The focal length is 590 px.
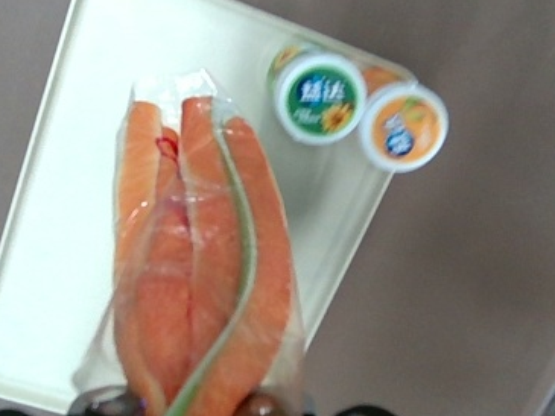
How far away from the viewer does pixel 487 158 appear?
47.5 cm

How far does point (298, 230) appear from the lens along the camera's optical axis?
480 millimetres

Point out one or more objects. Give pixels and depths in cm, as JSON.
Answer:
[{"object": "tray", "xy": [85, 231], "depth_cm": 45.8}, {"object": "sandwich", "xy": [199, 263], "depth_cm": 13.6}]

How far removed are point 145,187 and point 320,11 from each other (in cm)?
29.7

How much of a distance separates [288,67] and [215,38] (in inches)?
3.36

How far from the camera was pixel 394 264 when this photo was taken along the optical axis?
0.504m

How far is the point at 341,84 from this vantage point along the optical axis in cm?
35.1

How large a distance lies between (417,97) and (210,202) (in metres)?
0.243

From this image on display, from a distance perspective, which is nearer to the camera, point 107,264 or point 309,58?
point 309,58

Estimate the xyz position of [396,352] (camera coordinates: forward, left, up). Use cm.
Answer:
(54.0, -10.5, -12.8)

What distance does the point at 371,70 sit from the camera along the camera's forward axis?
0.420 meters

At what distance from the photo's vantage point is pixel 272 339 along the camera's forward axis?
0.126 metres

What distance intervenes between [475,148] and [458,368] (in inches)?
8.29

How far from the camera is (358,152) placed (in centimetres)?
45.9

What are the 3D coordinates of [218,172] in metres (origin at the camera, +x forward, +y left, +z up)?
(0.159, 0.016, 0.010)

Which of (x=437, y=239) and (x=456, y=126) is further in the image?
(x=437, y=239)

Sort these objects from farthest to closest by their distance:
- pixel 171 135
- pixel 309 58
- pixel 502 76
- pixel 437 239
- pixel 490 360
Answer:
pixel 490 360 → pixel 437 239 → pixel 502 76 → pixel 309 58 → pixel 171 135

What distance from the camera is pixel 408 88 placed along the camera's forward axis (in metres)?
0.359
